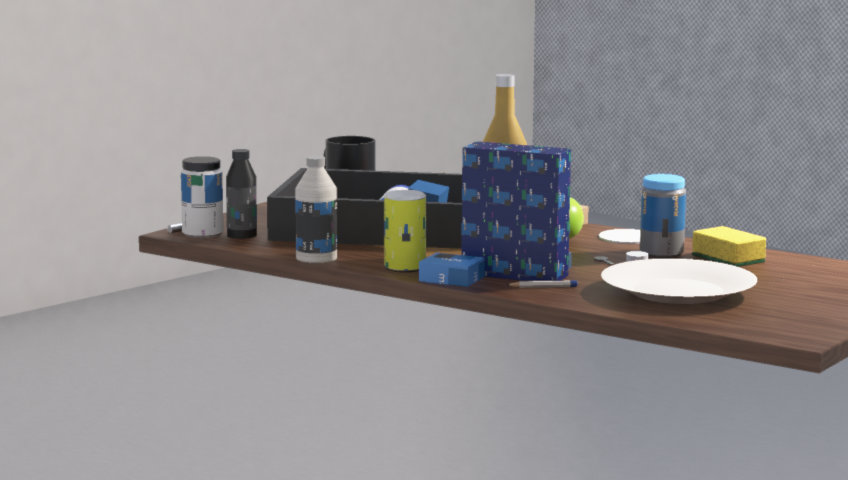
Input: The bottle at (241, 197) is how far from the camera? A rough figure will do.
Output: 3.5 m.
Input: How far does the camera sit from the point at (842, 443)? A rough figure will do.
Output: 5.0 m.
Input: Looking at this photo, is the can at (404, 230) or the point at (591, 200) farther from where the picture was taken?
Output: The point at (591, 200).
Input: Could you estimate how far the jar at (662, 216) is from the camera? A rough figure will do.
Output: 3.3 m.
